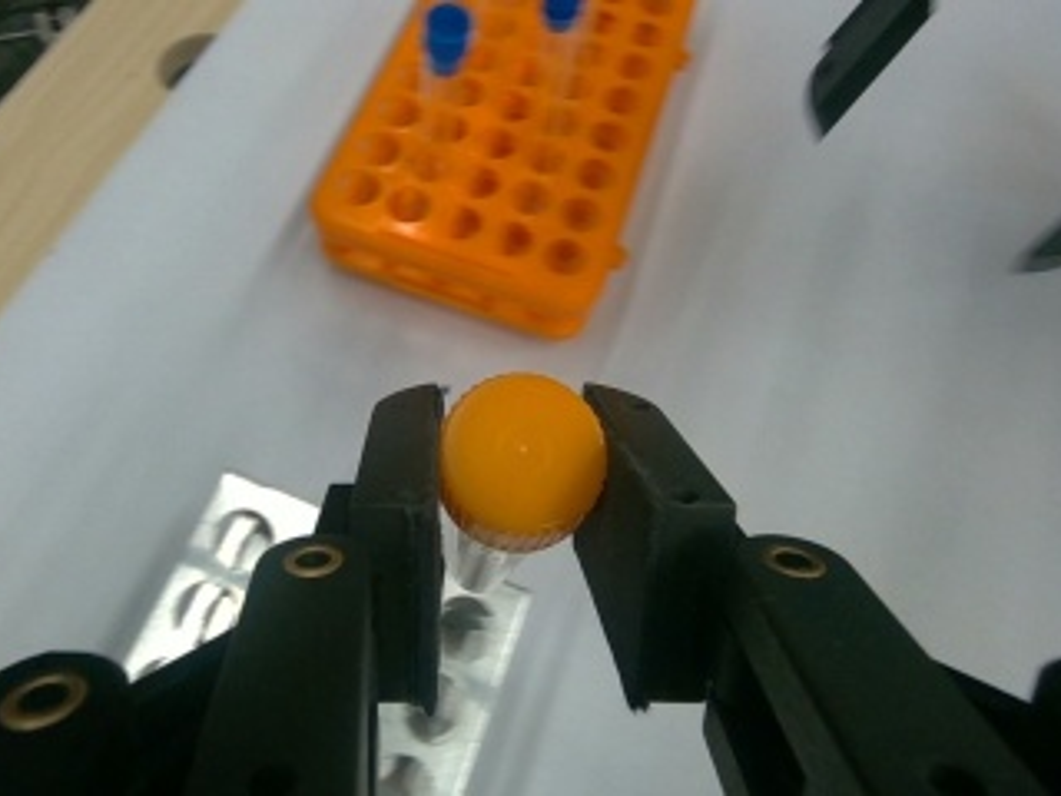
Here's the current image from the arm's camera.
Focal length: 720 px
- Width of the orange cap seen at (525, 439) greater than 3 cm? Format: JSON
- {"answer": false}
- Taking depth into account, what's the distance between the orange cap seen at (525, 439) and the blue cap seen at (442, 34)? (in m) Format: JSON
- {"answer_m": 0.192}
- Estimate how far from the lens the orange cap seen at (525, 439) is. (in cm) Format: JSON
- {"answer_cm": 8.1}
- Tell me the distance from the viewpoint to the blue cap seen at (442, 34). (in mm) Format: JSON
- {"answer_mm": 230}
